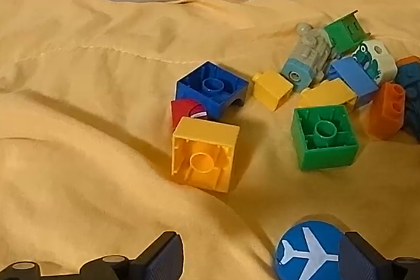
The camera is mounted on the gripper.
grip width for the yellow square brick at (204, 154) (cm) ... 3.1
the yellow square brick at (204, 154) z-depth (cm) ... 20.3
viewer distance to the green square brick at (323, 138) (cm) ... 22.2
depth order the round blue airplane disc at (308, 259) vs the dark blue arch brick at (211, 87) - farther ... dark blue arch brick
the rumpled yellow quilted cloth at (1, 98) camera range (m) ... 0.225
